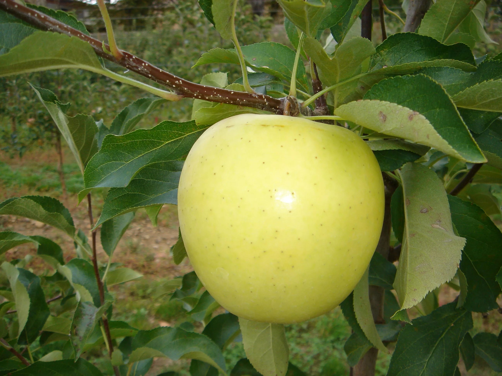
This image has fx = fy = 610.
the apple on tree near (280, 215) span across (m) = 0.08
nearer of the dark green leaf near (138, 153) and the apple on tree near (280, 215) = apple on tree
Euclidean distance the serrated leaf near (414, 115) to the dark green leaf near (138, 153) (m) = 0.12
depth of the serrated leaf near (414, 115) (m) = 0.22
